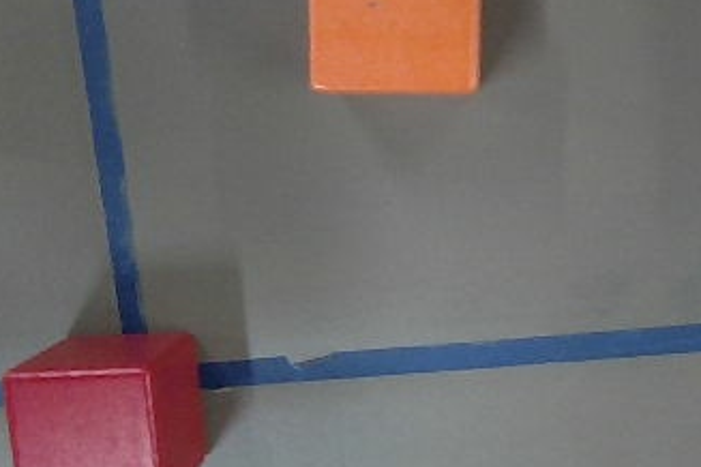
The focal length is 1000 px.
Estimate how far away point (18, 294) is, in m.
0.36
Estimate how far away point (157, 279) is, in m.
0.35
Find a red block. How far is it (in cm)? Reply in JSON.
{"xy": [103, 410], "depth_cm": 31.2}
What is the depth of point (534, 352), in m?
0.35
